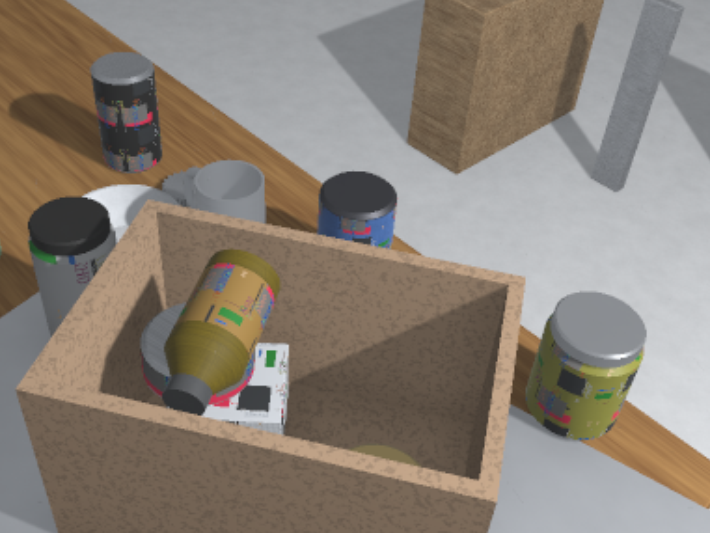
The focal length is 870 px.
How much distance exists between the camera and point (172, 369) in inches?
22.89

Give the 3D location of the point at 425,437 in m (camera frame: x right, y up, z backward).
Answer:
(0.060, -0.145, -0.738)

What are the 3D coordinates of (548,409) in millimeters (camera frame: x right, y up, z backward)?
(165, -121, -735)

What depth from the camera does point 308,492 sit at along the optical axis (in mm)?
539

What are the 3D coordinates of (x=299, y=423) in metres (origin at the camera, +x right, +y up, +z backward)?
(-0.047, -0.134, -0.740)

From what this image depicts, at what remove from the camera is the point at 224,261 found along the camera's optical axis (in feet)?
2.046

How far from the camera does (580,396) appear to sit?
70.6cm

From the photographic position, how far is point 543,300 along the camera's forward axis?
6.629ft

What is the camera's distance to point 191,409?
576 millimetres

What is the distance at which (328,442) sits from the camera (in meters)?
0.728

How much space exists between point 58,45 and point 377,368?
2.426 ft

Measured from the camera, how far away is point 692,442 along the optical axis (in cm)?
174.0

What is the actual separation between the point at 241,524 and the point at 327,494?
0.081 metres

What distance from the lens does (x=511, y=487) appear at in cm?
71.0

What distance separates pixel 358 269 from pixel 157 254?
165mm
